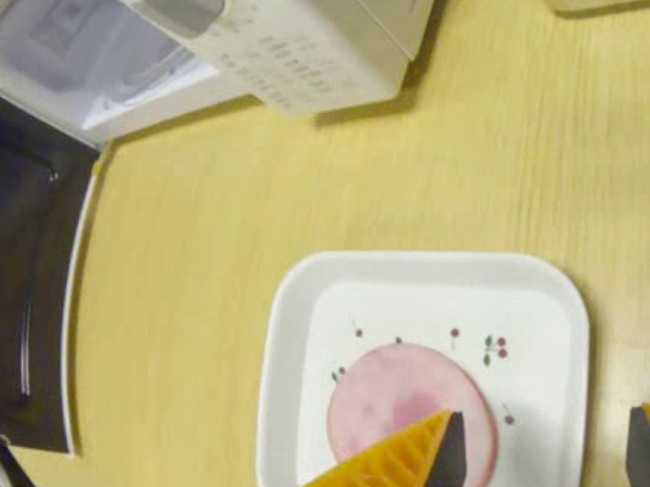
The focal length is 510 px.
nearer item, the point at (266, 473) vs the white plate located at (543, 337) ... The white plate located at (543, 337).
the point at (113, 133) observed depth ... 48.6 centimetres.
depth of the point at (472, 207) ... 21.4 centimetres.
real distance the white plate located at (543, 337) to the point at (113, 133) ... 47.4 centimetres.
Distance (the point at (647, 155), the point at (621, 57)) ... 6.5 centimetres.
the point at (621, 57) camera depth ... 18.9 centimetres.
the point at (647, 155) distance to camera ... 16.8 centimetres.
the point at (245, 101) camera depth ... 37.5 centimetres.
